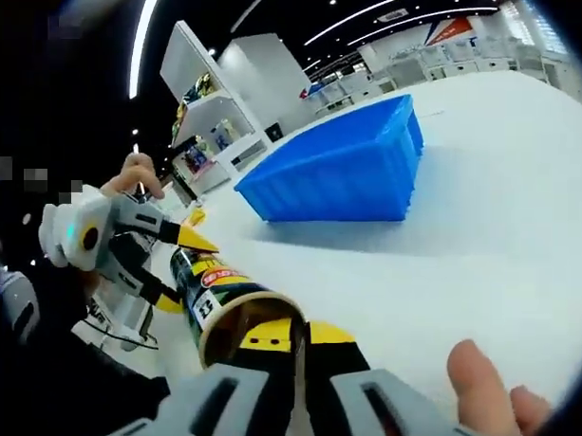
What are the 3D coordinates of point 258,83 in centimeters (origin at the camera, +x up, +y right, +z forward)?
(194.3, -49.3, 240.6)

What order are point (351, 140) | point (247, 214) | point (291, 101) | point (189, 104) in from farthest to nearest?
point (291, 101), point (189, 104), point (247, 214), point (351, 140)

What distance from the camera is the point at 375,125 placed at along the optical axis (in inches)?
9.55

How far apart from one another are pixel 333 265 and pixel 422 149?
0.195 m

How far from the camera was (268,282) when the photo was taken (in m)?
0.192

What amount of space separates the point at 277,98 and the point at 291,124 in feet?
1.488

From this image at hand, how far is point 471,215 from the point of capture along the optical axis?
10.6 cm

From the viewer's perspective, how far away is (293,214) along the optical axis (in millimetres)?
244

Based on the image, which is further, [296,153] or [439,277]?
[296,153]

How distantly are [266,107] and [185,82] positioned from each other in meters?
1.592

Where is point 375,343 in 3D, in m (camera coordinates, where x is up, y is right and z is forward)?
(-0.071, 0.047, 0.089)

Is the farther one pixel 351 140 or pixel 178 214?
pixel 178 214

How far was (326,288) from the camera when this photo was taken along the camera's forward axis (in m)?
0.146

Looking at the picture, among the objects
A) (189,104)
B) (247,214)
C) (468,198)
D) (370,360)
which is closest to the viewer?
(370,360)

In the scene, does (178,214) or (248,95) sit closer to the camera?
(178,214)

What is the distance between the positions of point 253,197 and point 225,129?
3.803ft

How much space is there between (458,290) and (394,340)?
4.7cm

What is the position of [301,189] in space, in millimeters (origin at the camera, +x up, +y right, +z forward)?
(29, 10, 196)

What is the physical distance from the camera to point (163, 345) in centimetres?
19.7

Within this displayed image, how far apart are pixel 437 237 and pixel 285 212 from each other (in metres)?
0.179

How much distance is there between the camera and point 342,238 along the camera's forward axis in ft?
0.596

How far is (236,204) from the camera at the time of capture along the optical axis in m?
0.533

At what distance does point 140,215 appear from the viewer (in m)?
0.174
